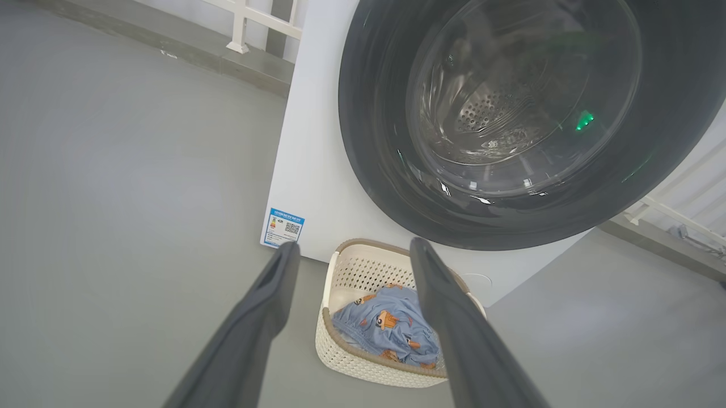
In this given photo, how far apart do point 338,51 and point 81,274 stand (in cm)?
50.8

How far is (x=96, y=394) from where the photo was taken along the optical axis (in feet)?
1.09

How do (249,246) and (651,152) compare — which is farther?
(249,246)

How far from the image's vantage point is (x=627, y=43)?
1.063ft

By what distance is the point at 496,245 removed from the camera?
0.47 metres

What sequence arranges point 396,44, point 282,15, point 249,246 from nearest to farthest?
point 396,44 < point 249,246 < point 282,15

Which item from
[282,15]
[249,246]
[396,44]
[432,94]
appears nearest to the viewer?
[396,44]

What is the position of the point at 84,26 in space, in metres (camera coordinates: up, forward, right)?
(0.586, 0.879, -0.935)

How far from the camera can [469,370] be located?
0.06 m

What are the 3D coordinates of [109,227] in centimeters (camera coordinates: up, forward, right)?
(-4.9, 48.5, -45.1)

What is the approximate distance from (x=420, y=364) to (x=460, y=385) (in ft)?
1.56

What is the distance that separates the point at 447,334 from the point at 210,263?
540mm

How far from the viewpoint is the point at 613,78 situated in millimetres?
356

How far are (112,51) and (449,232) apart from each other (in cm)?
113.6

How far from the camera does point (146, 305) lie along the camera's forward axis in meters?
0.42

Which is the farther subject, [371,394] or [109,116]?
[109,116]

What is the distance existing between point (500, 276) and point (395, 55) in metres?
0.51

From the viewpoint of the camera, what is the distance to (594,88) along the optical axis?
375 millimetres

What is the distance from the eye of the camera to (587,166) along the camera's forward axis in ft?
1.34

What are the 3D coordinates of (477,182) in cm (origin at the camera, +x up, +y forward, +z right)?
(2.9, 46.7, 19.2)

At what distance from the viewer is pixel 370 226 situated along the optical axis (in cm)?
51.6

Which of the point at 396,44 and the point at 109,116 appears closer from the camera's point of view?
the point at 396,44

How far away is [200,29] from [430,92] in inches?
41.88
